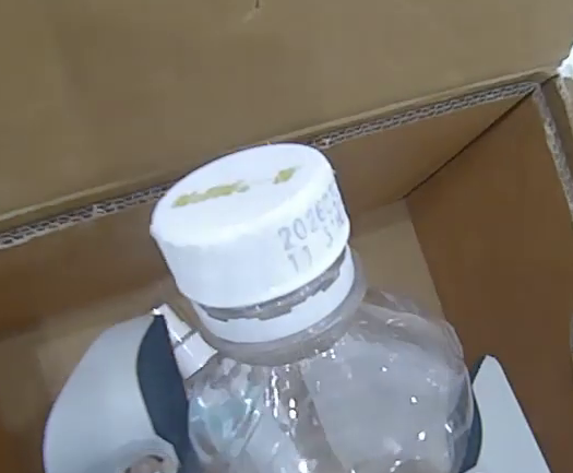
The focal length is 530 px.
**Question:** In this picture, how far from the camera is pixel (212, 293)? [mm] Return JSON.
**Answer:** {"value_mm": 98}

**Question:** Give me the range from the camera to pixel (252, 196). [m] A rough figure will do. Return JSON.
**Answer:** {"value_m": 0.10}

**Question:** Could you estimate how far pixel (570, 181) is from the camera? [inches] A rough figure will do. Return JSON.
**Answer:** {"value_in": 9}

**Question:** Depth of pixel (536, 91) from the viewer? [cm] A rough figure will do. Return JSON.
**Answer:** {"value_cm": 23}

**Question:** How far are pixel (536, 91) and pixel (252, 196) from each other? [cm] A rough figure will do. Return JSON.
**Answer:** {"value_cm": 17}

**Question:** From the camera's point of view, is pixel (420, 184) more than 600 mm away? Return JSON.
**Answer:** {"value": false}

